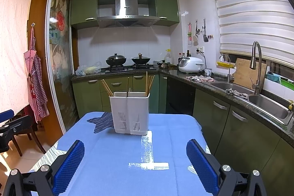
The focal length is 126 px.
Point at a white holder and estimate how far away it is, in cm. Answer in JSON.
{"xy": [129, 113], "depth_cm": 45.9}
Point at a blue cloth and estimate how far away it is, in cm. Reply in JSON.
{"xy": [126, 176], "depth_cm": 31.0}
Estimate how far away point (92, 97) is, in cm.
176.8
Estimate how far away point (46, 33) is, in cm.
83.3
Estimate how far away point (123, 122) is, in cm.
48.5
